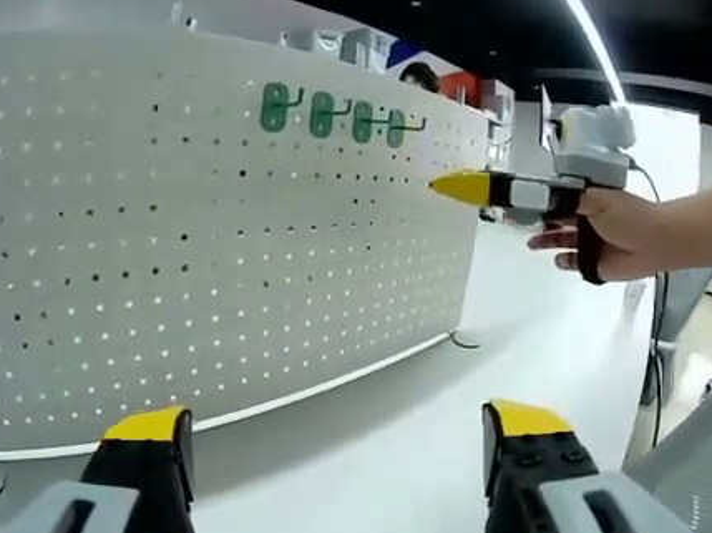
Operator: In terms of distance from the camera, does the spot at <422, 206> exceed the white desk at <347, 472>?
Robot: Yes.
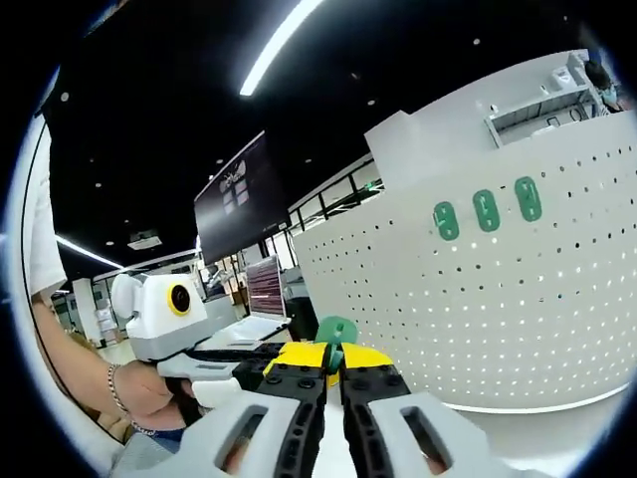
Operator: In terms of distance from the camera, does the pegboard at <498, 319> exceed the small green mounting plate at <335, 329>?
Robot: Yes.
